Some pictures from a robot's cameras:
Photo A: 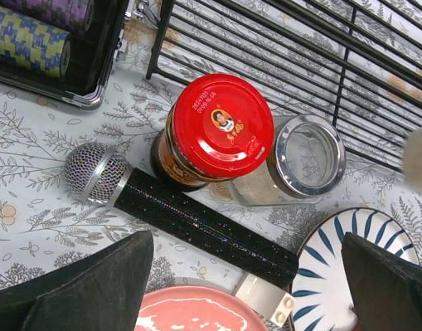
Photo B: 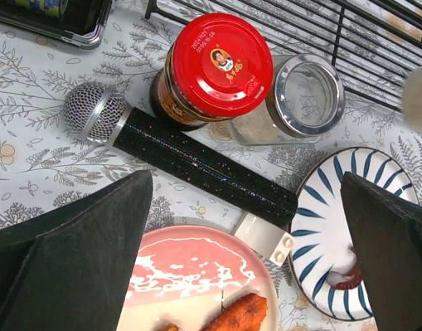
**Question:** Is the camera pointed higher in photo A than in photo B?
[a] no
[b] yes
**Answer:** b

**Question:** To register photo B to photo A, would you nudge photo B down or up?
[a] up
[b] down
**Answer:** b

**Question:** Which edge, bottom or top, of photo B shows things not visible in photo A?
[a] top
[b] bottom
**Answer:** b

